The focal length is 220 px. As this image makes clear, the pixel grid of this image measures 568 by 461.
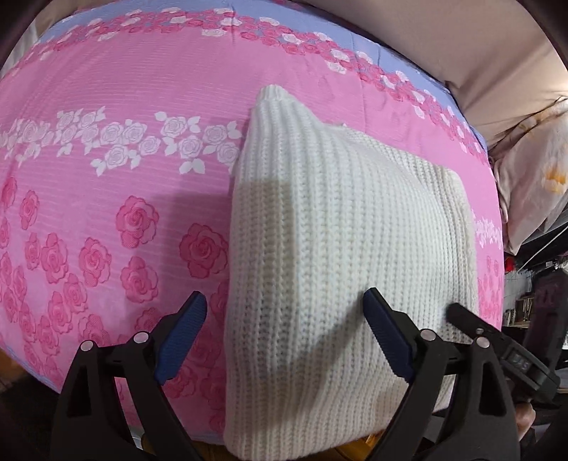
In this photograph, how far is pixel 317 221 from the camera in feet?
0.34

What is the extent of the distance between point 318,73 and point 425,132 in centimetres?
21.5

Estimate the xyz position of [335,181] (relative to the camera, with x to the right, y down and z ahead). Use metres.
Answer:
(0.027, -0.026, 0.110)

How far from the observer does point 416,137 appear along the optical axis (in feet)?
0.90

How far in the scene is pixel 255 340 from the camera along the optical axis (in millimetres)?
98

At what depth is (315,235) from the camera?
0.10 metres

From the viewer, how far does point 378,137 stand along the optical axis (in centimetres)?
23.6

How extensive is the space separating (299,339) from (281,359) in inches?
0.58

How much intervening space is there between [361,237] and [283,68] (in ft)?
0.77

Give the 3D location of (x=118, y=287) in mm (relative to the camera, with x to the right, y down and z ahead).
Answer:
(-118, 39, 119)

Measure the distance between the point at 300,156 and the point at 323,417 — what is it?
150mm

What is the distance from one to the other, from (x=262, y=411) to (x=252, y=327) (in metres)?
0.05

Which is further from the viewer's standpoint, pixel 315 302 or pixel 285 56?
pixel 285 56

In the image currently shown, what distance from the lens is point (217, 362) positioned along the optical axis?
0.428 feet

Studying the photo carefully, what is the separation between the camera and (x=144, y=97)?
15.2 cm

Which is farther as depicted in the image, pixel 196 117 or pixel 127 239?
pixel 196 117

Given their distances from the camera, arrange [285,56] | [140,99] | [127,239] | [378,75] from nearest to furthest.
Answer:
[127,239], [140,99], [285,56], [378,75]

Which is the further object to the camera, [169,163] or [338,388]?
[169,163]

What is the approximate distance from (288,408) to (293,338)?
0.05 m

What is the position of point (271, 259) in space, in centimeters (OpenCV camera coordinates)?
(-0.5, 1.3, 10.2)

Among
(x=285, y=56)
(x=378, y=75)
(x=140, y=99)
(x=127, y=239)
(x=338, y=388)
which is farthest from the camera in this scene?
(x=378, y=75)

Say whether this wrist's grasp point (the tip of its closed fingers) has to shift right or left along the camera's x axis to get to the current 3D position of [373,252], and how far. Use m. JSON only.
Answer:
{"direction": "right", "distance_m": 0.049}

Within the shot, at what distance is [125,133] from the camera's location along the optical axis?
0.14m

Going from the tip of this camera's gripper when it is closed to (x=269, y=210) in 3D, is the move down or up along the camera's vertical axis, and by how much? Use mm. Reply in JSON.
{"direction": "up", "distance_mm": 45}

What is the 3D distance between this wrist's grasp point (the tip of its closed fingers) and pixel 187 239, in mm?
75

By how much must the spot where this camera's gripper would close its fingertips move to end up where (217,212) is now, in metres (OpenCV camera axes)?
(-0.049, -0.049, 0.025)

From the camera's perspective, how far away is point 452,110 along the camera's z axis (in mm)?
384
